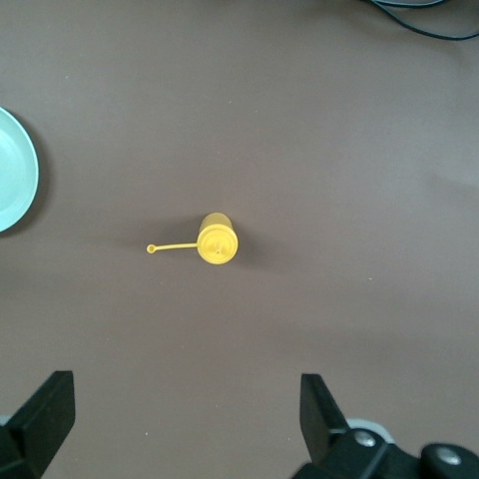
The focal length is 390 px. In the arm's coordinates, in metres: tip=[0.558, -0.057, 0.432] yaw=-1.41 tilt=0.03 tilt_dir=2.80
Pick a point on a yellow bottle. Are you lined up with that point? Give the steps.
Yellow bottle: pixel (217, 243)
Going straight down, the gripper lands at: (208, 257)
Offset right in the picture ≈ 0.011 m
Offset up in the picture ≈ 0.016 m
Picture right, in the arm's axes = (cos(yaw), sin(yaw)) = (cos(-1.41), sin(-1.41)) = (0.160, -0.987)
Picture up, in the arm's axes = (-sin(yaw), cos(yaw)) = (0.987, 0.160)
Move = offset right * picture right + offset up * picture up = 0.011 * (0.160, -0.987) + 0.016 * (0.987, 0.160) = (0.018, -0.008) m
Goal = tip + move = (0.558, -0.057) + (0.018, -0.008) = (0.576, -0.065) m
Length of the move = sqrt(0.018^2 + (-0.008)^2) = 0.01970 m
Lined up (within 0.02 m)? 0.01970 < 0.02, so yes
